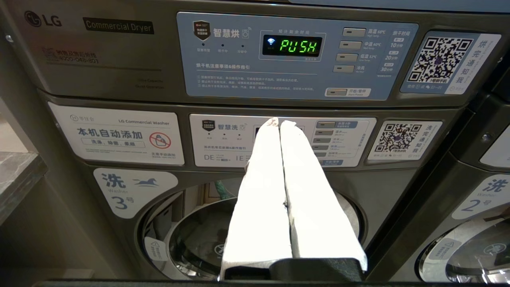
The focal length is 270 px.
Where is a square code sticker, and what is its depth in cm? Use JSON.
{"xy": [404, 138], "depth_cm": 44.0}
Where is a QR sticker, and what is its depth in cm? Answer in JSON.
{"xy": [443, 51], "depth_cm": 34.1}
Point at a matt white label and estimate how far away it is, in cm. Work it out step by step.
Position in the image: (122, 136)
Edge pixels: (62, 130), (180, 140)
Apparent size = sqrt((180 - 62)^2 + (140 - 130)^2) = 118 px
Real size: about 18.7 cm
Distance = focal length * real size / apparent size = 270 * 18.7 / 118 = 42.8 cm
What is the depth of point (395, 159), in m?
0.473
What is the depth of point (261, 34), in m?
0.303
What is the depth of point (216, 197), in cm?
51.6
